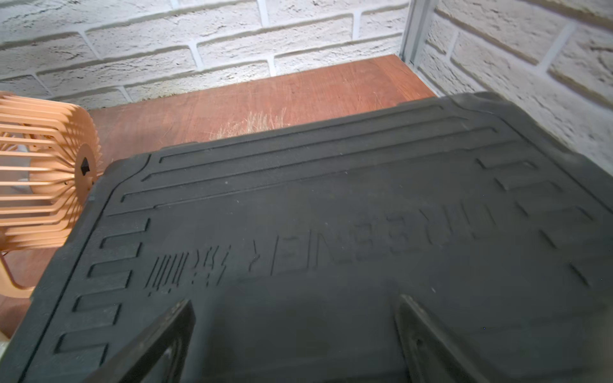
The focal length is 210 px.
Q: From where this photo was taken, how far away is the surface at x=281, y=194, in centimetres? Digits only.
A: 14.9
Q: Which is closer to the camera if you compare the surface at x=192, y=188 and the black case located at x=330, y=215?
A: black case located at x=330, y=215
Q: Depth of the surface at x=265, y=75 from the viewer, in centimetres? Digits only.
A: 44.9
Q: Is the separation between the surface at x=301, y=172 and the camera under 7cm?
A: No.
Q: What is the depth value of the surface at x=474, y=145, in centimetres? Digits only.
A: 15.4
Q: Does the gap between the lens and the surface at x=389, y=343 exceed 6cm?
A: Yes.
